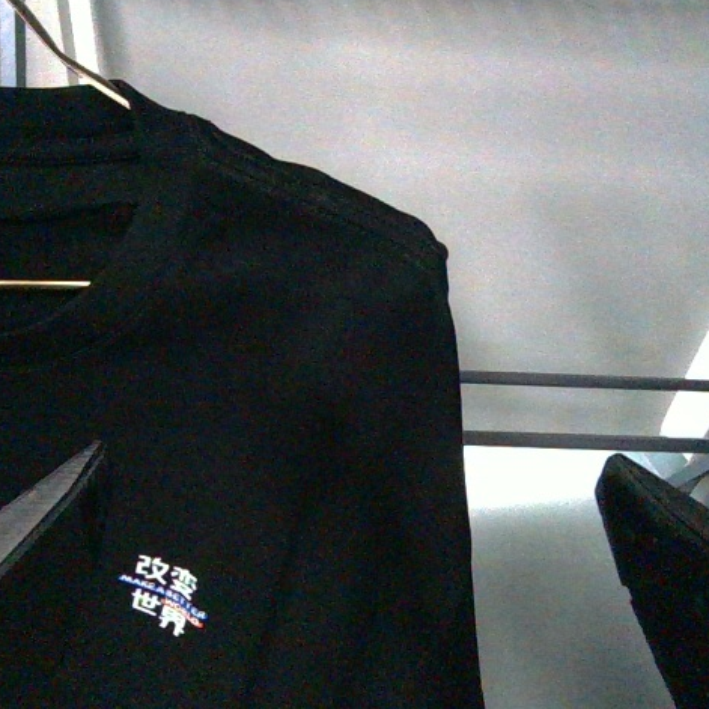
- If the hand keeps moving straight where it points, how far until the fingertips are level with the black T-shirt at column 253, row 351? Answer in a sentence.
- Along where the gripper points, the separation between its tips and the black T-shirt at column 253, row 351 is 137 millimeters.
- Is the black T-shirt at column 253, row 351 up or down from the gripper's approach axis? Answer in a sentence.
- To aim directly at the black T-shirt at column 253, row 351, the end effector must shift, in its own frame, down.
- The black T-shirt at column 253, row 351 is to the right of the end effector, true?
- No.
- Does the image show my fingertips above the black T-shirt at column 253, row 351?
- No.
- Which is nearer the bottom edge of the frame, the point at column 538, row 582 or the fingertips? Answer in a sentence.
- The point at column 538, row 582 is closer to the bottom edge than the fingertips.
